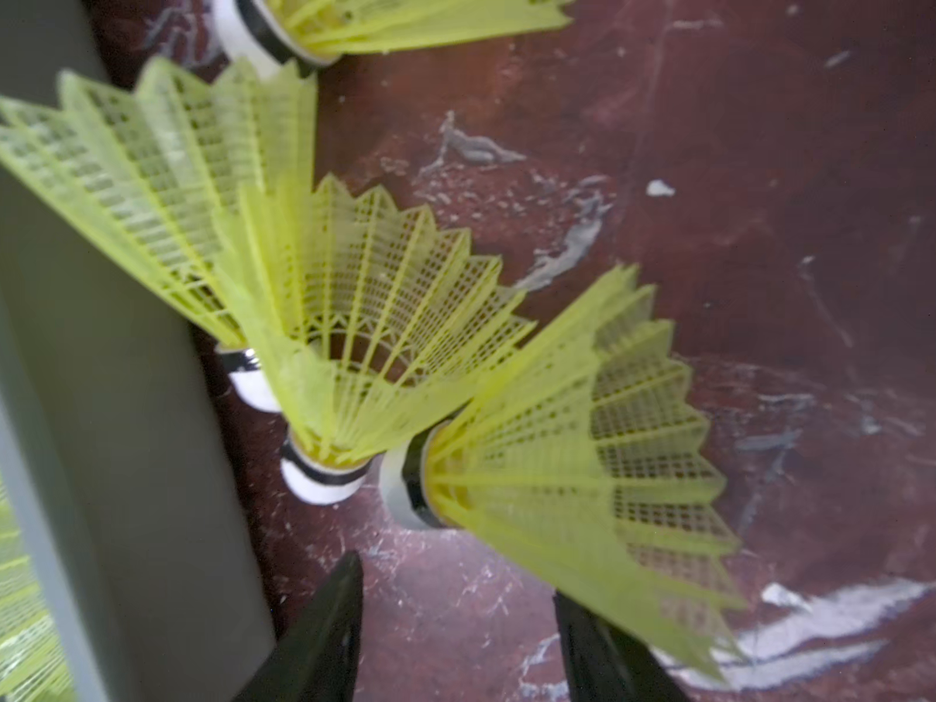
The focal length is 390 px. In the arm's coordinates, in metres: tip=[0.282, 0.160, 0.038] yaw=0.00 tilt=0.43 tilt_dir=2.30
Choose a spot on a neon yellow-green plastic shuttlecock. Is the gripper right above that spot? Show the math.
Neon yellow-green plastic shuttlecock: at (145, 196)
Spot straight below the gripper: (485, 510)
Error right in the picture ~ -0.062 m
Error up in the picture ~ 0.080 m
Picture right, in the arm's axes = (cos(yaw), sin(yaw)) = (cos(0.00), sin(0.00)) = (1.000, 0.000)
Picture up, in the arm's axes = (-sin(yaw), cos(yaw)) = (0.000, 1.000)
Move = error right * picture right + error up * picture up = -0.062 * (1.000, 0.000) + 0.080 * (0.000, 1.000) = (-0.062, 0.080) m
New position = tip + move = (0.282, 0.160) + (-0.062, 0.080) = (0.220, 0.240) m
Length of the move = sqrt((-0.062)**2 + 0.080**2) = 0.101 m
Lined up (within 0.02 m)? 0.101 >= 0.02, so no
